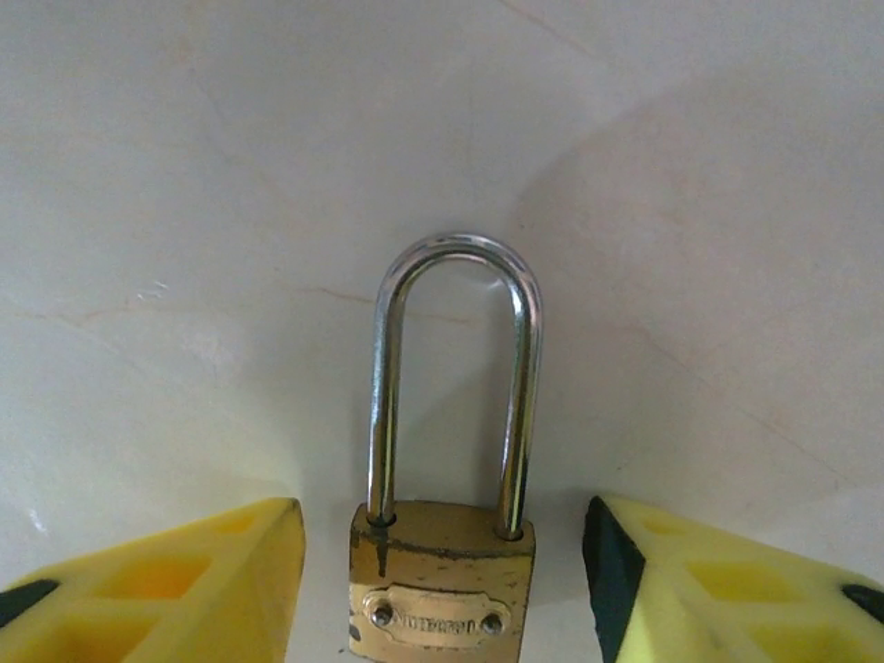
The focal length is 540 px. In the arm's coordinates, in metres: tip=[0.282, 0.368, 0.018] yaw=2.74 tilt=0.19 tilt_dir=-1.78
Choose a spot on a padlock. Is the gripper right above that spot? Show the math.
Padlock: at (439, 572)
Going straight down, the gripper lands at: (446, 525)
Error right in the picture ≈ -0.001 m
Error up in the picture ≈ -0.001 m
Picture right, in the arm's axes = (cos(yaw), sin(yaw)) = (cos(2.74), sin(2.74)) = (-0.920, 0.391)
Picture up, in the arm's axes = (-sin(yaw), cos(yaw)) = (-0.391, -0.920)
Move = error right × picture right + error up × picture up = -0.001 × (-0.920, 0.391) + (-0.001) × (-0.391, -0.920) = (0.001, 0.001) m
New position = tip + move = (0.282, 0.368) + (0.001, 0.001) = (0.283, 0.369) m
Distance to move = √(0.001² + 0.001²) = 0.001 m
Lined up (within 0.02 m)? 0.001 < 0.02, so yes
